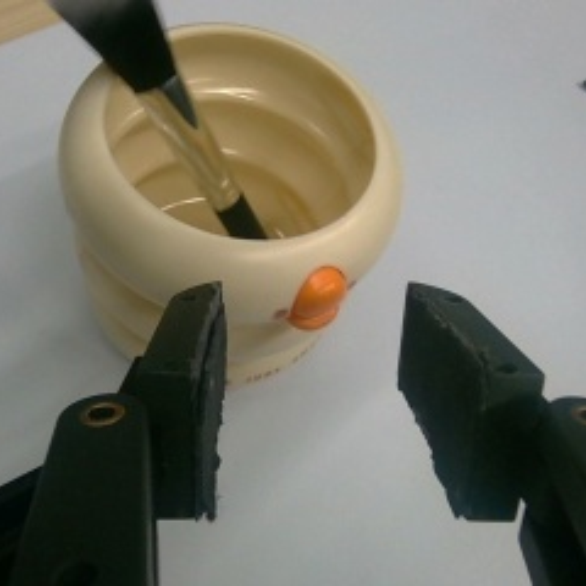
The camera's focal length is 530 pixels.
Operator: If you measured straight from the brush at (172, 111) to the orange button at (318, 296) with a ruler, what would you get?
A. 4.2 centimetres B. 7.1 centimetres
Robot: B
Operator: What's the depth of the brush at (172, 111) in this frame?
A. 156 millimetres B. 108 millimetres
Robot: A
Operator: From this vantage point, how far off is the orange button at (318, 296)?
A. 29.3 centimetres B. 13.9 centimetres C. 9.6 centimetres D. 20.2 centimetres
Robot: B
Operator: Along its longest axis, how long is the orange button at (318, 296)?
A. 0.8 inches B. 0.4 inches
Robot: A
